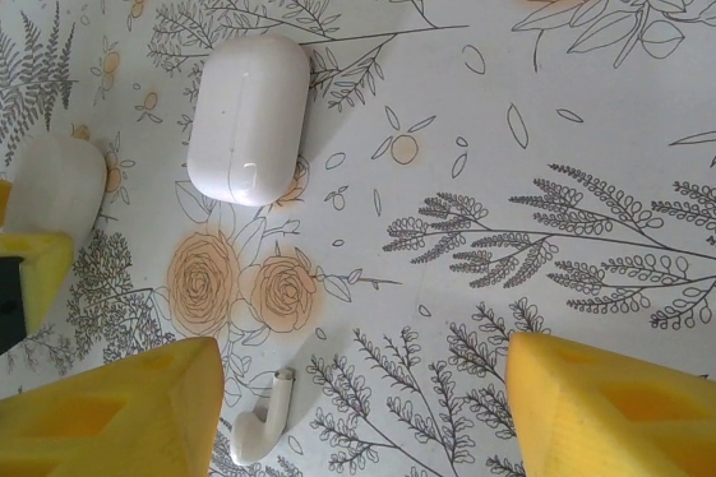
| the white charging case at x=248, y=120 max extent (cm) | 5.7 |
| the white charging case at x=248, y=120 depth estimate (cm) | 16.3 |
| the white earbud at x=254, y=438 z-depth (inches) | 6.2 |
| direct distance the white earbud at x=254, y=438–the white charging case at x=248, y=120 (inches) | 4.0 |
